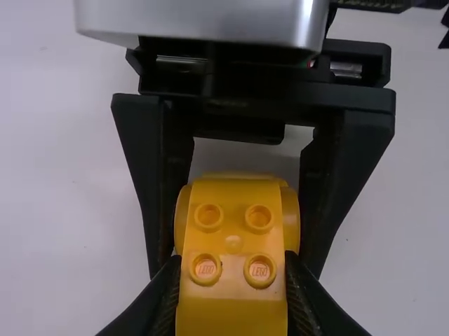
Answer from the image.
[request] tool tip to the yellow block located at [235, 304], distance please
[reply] 0.7 inches.
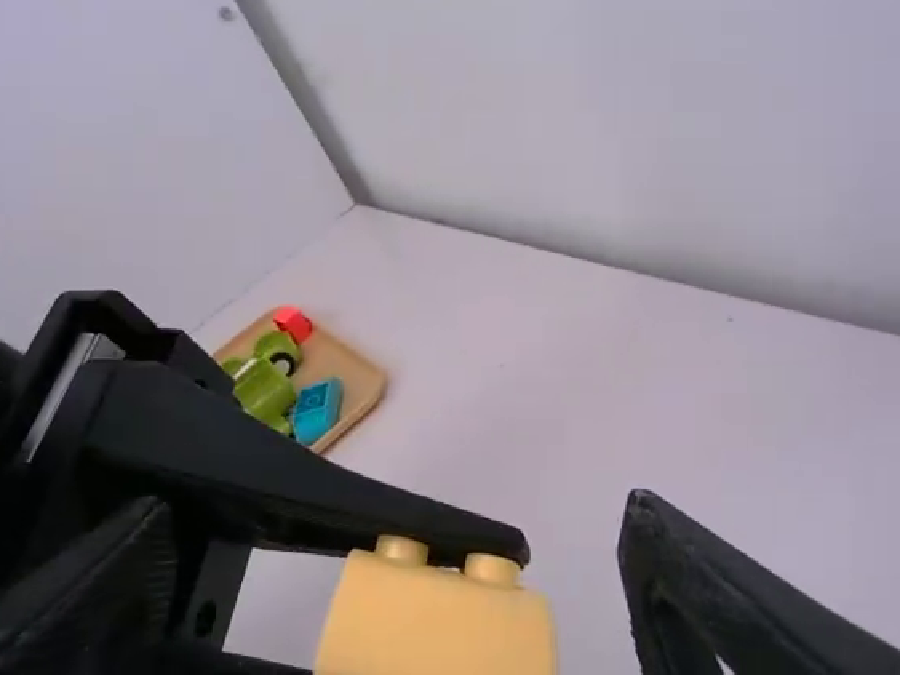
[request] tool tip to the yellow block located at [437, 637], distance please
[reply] 0.6 inches.
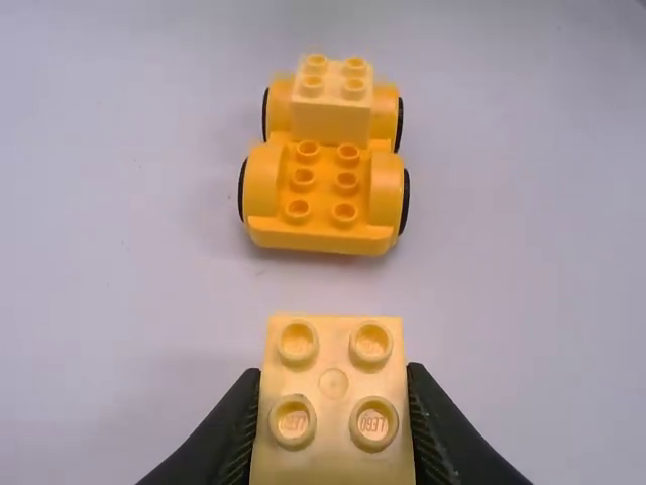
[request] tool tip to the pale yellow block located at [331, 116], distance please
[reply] 4.0 inches.
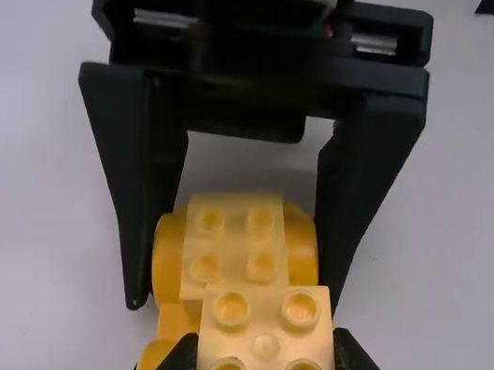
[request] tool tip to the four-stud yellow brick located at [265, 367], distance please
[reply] 0.6 inches.
